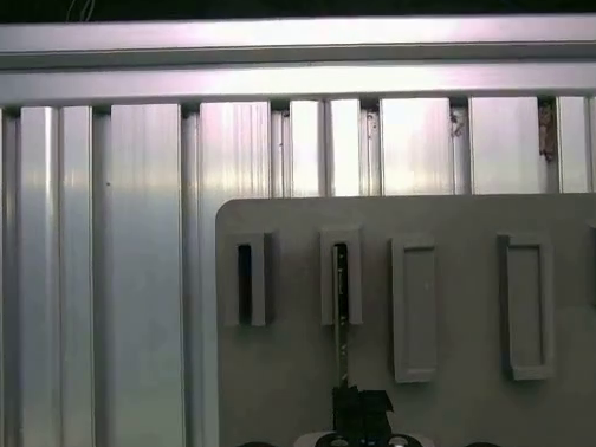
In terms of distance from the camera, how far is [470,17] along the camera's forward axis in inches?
8.04

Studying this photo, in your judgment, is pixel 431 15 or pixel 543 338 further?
pixel 431 15

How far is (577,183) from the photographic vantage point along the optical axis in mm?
199

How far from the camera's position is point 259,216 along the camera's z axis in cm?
20.0

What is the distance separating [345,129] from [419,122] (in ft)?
0.107

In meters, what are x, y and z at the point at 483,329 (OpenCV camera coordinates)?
(0.078, 0.045, 0.192)

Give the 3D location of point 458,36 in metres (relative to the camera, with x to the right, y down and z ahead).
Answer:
(0.071, -0.083, 0.203)

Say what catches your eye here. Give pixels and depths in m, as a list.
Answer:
- fixture plate (459, 420): 0.192 m

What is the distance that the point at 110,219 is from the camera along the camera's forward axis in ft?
0.699

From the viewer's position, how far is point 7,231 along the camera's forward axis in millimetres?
215

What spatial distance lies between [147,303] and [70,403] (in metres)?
0.055

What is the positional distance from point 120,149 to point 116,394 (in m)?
0.108

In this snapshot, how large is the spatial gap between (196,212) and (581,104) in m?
0.178

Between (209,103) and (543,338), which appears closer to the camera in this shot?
(543,338)

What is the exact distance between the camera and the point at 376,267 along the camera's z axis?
195 mm

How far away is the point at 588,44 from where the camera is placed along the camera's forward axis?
20.0cm

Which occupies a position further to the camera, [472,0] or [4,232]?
[472,0]

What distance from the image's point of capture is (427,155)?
0.669 feet
